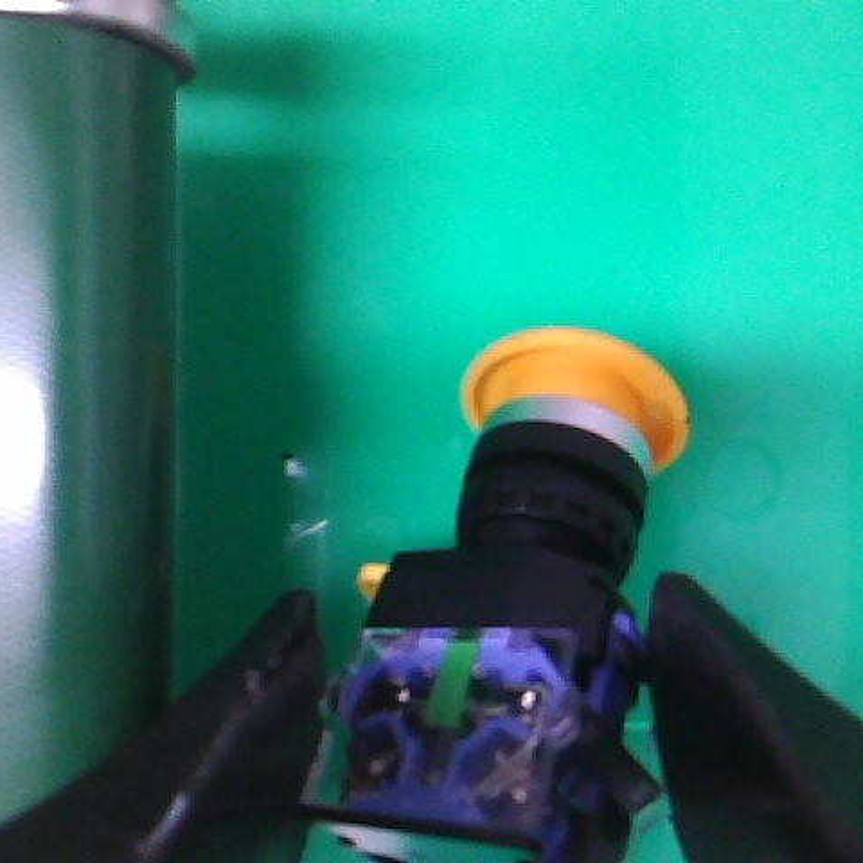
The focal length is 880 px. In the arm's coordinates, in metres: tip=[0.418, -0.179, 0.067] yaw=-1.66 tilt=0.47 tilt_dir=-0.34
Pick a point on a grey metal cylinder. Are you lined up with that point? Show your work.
Grey metal cylinder: at (36, 432)
Going straight down, the gripper lands at: (495, 652)
Error right in the image ≈ -0.054 m
Error up in the image ≈ 0.030 m
Image right, in the arm's axes = (cos(yaw), sin(yaw)) = (cos(-1.66), sin(-1.66)) = (-0.089, -0.996)
Image up, in the arm's axes = (-sin(yaw), cos(yaw)) = (0.996, -0.089)
Move = error right × image right + error up × image up = -0.054 × (-0.089, -0.996) + 0.030 × (0.996, -0.089) = (0.035, 0.051) m
Target = tip + move = (0.418, -0.179) + (0.035, 0.051) = (0.453, -0.128) m
Distance to move = √(0.035² + 0.051²) = 0.062 m
Lined up (within 0.02 m)? 0.062 ≥ 0.02, so no
